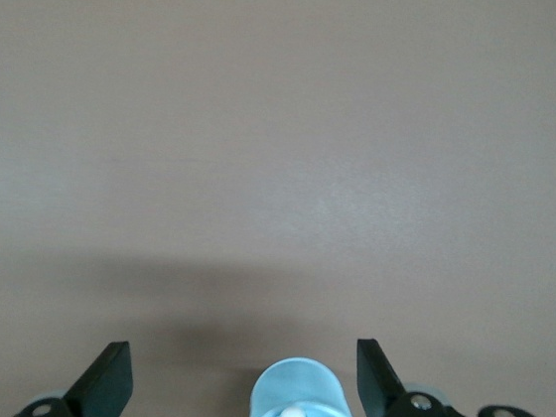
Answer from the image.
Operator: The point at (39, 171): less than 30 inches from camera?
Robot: yes
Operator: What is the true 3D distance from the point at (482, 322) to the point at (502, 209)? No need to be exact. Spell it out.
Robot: four inches
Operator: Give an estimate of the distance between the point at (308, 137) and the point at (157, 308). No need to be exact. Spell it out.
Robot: eight inches
